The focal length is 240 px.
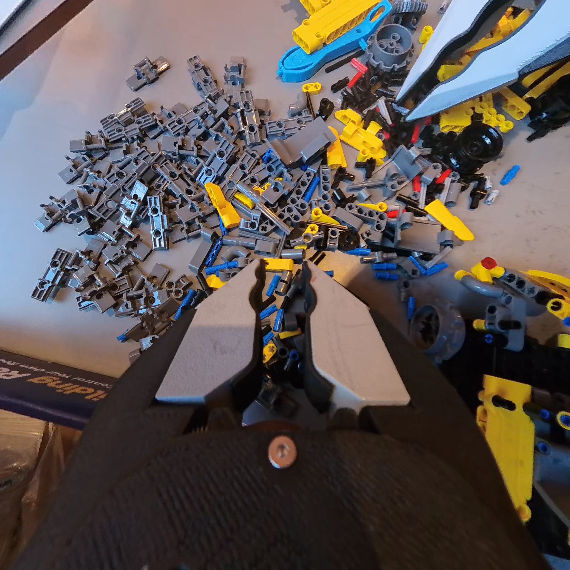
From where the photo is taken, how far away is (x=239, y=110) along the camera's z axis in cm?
18.3

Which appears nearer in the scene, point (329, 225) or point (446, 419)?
point (446, 419)

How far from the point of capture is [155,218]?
17.4 centimetres

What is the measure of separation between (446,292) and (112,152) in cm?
27.8

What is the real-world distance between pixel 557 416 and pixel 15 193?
373 mm

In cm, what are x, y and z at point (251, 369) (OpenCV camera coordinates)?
(-1.0, 2.5, 7.2)

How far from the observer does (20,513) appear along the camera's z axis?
12.1 cm

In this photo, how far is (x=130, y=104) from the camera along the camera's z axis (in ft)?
0.623

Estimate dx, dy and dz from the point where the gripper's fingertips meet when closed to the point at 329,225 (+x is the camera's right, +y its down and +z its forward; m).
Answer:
(0.033, -0.029, 0.026)

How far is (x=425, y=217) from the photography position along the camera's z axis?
0.179 metres

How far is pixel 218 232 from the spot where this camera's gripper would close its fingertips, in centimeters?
6.3

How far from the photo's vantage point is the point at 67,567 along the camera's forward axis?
0.037 metres

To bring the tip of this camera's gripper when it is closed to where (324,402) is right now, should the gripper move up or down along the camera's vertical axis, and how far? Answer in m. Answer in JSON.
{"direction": "down", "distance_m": 0.051}

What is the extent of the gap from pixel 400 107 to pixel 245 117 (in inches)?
4.99

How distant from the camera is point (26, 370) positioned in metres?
0.140

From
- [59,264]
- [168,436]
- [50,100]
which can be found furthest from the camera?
[50,100]

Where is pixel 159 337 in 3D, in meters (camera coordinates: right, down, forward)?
(-0.043, 0.018, 0.082)

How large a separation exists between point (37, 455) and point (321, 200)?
8.86 inches

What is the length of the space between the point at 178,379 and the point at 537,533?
0.654 ft

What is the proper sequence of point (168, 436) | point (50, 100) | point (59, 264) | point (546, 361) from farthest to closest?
point (50, 100), point (59, 264), point (546, 361), point (168, 436)

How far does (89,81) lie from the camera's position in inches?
7.98

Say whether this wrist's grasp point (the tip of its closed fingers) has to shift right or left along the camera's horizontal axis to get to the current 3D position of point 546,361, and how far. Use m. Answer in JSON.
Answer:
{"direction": "right", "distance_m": 0.151}

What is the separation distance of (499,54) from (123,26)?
0.965 feet

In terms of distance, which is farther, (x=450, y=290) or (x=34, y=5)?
(x=34, y=5)

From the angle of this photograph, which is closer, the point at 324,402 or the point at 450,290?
the point at 324,402

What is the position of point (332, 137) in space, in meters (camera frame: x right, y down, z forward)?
(0.036, -0.111, 0.180)

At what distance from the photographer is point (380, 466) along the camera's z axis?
0.048 meters
